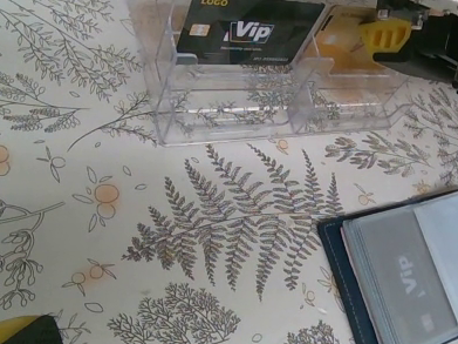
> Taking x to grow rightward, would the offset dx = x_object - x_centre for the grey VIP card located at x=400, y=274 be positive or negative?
positive
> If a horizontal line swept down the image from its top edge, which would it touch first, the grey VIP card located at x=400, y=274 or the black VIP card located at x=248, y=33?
the black VIP card
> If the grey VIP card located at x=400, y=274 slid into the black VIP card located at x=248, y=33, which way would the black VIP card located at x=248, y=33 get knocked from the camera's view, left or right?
left
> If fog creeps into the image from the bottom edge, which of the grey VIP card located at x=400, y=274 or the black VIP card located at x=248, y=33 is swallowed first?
the grey VIP card
